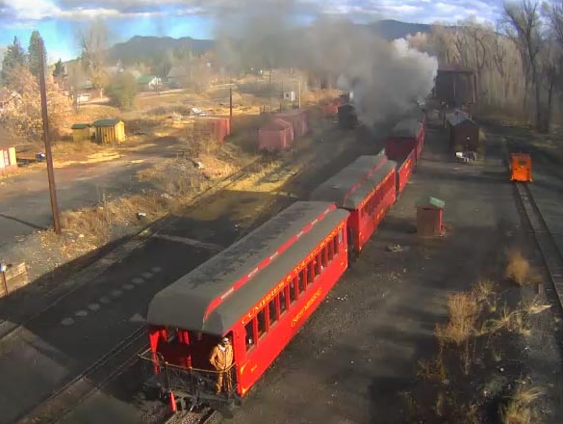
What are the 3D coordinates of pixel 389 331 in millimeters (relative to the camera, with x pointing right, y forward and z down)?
(2822, 14470, 3113)

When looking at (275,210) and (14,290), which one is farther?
(275,210)

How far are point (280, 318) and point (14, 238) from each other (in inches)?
563

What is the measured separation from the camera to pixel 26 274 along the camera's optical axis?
1849cm

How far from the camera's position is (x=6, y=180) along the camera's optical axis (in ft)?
109

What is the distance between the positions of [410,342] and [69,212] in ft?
55.7

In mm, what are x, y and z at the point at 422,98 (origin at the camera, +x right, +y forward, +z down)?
(13920, 55094, -11201)

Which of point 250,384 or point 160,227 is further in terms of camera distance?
point 160,227

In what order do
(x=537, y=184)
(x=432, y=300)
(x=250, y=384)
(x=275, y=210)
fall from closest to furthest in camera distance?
(x=250, y=384)
(x=432, y=300)
(x=275, y=210)
(x=537, y=184)

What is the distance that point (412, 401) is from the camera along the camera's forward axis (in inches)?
443

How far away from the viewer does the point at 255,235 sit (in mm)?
14049

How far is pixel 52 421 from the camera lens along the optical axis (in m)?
11.1

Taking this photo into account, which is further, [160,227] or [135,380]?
[160,227]

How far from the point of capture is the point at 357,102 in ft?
168

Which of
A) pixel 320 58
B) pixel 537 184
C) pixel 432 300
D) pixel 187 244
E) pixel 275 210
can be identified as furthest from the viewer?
pixel 320 58

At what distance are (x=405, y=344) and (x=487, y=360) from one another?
1932 millimetres

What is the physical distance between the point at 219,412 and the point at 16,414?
14.4 ft

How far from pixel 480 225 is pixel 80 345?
55.5 ft

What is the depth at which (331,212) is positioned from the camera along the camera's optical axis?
1666 centimetres

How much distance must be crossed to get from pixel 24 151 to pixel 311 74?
28262 mm

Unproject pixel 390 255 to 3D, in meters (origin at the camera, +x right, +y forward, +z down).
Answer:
(3.94, 20.06, 1.59)

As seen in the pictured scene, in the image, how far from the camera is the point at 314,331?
47.7 feet

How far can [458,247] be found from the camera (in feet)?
68.9
